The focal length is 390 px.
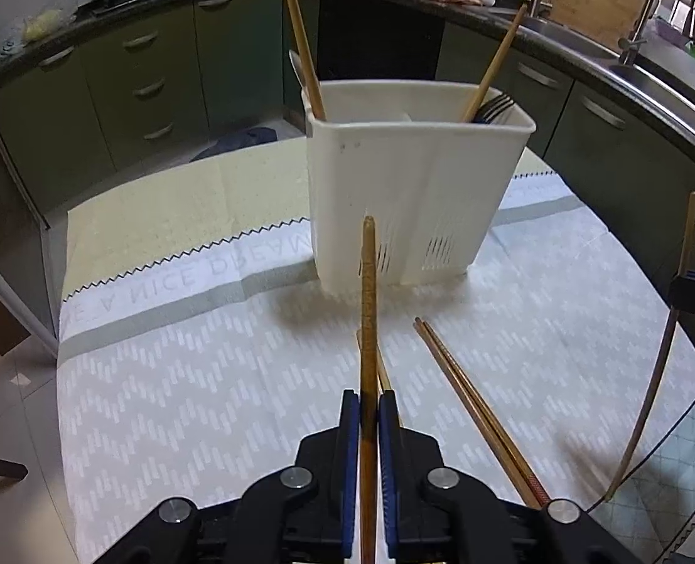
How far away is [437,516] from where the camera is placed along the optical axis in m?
0.068

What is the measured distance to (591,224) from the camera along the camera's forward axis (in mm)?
406

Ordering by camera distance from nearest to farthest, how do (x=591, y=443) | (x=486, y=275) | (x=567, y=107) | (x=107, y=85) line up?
(x=591, y=443) < (x=486, y=275) < (x=567, y=107) < (x=107, y=85)

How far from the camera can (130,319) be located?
29.7 centimetres

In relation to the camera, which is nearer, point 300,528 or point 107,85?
point 300,528

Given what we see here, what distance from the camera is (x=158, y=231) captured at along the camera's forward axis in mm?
363

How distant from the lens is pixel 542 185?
445 mm

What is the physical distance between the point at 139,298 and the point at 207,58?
1506 mm

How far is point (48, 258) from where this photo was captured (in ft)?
4.097

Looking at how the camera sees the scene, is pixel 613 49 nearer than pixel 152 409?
No

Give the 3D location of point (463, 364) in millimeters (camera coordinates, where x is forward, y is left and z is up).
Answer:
(286, -90, -63)

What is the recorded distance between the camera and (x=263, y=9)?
1346 millimetres

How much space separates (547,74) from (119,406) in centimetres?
100.0

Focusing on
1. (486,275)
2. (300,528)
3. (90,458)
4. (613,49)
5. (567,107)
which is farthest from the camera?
(613,49)

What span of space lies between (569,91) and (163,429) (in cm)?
96.9

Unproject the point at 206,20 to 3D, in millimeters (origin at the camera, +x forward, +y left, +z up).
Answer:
(1238, 586, 1078)

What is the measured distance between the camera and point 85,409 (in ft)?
0.798

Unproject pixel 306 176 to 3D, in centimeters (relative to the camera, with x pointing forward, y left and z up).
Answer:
(42.0, 4.7, 11.8)

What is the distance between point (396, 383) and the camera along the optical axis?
0.905ft

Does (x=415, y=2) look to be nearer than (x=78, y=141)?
Yes

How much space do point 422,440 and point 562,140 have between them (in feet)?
3.112

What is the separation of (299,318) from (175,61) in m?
1.527

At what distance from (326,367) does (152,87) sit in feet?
5.157
